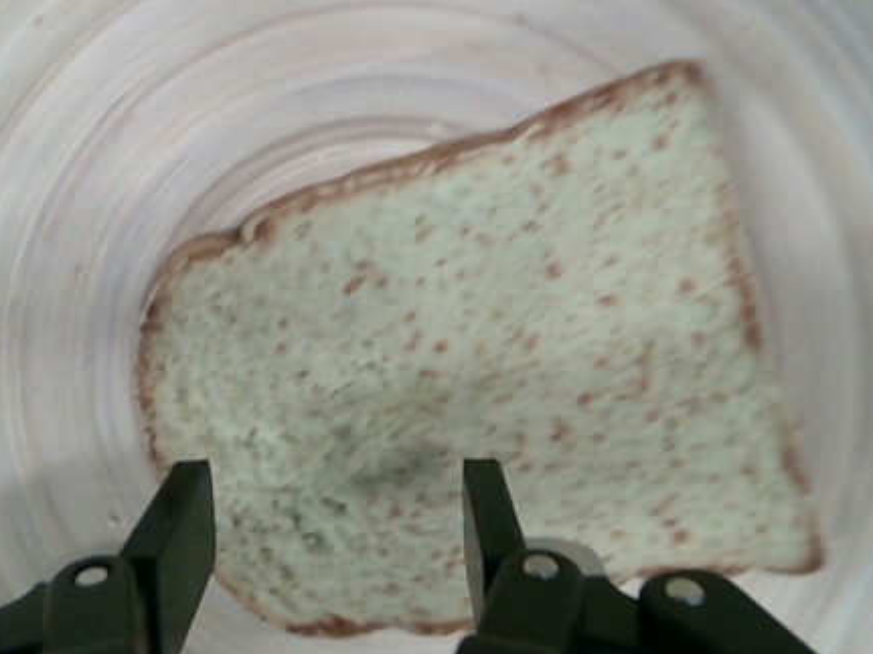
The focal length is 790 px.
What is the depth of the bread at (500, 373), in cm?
17.8
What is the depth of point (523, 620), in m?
0.10
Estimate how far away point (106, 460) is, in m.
0.20
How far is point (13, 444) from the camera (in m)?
0.19
